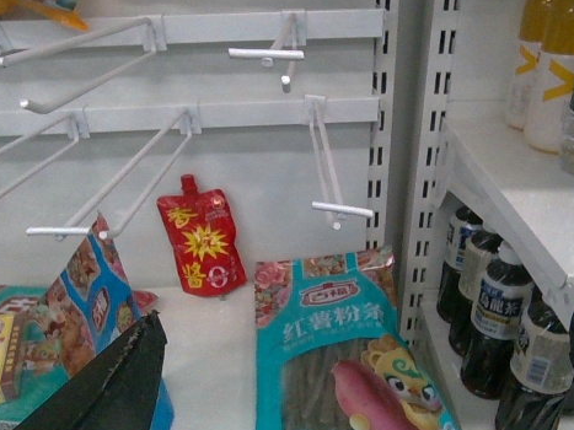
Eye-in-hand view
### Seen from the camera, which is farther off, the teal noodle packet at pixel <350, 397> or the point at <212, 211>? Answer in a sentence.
The point at <212, 211> is farther.

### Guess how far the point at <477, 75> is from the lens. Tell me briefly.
Estimated at 0.603 metres.

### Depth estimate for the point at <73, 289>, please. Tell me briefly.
0.400 metres.

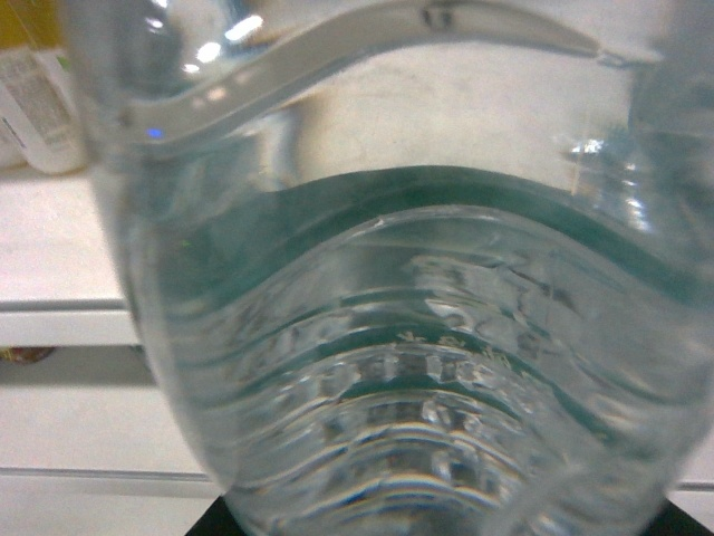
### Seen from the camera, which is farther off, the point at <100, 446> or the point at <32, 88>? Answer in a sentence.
The point at <100, 446> is farther.

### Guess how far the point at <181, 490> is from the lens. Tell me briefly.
Estimated at 0.502 metres.

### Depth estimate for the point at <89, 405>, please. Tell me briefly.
0.575 metres.

